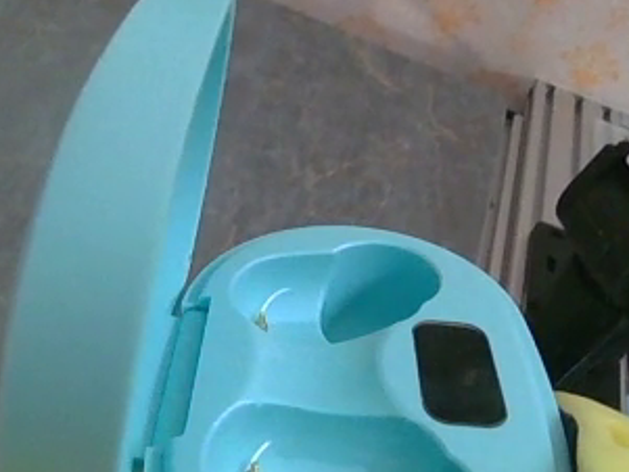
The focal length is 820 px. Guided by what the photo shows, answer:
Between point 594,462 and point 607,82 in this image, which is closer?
point 594,462

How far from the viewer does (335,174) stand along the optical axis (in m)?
0.61

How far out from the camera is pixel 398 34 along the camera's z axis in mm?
803

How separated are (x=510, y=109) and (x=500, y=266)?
0.22 metres

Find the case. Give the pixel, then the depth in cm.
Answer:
(362,458), 7.9 cm

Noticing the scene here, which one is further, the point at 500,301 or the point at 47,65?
the point at 47,65

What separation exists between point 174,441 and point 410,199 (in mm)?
554

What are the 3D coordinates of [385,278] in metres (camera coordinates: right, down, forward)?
(0.009, 0.005, 0.106)

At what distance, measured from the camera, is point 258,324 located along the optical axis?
96 mm

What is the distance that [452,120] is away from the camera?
2.313 feet

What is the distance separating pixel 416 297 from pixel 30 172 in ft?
1.56

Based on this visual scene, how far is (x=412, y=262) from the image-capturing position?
104 millimetres

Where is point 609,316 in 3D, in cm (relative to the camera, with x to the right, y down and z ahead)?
(17.7, 4.8, 49.4)

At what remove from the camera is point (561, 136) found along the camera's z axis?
73.6cm

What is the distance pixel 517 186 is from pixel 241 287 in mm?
600

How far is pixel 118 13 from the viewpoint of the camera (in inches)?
26.54

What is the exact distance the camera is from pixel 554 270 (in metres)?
0.60

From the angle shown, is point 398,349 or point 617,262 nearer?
point 398,349
